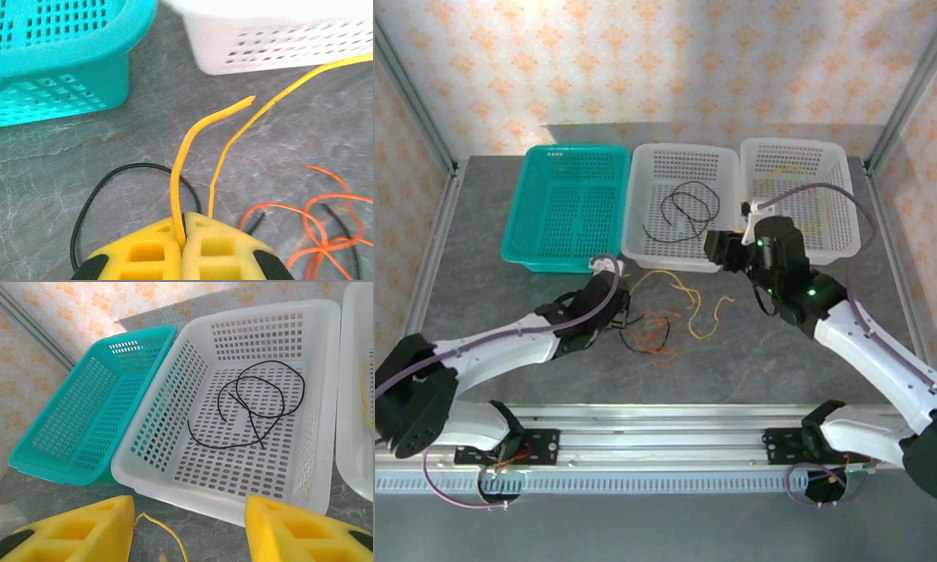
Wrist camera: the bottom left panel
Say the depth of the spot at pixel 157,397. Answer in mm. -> 380 mm
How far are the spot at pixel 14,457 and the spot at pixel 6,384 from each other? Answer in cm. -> 35.1 cm
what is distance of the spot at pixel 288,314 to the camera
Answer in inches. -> 14.8 in
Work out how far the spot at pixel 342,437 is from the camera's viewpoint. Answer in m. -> 0.221 m
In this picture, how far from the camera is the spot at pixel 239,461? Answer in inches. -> 13.9 in
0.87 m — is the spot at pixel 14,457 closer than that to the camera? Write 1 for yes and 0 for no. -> 1
